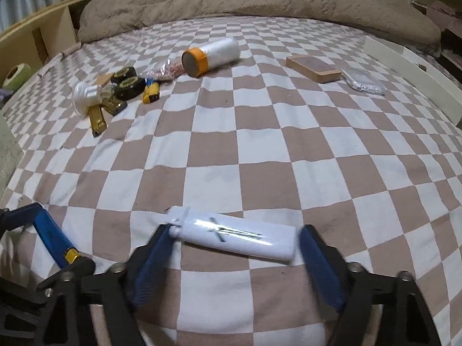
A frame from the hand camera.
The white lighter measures 2 centimeters across.
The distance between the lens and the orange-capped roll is 23 centimeters.
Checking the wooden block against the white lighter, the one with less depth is the white lighter.
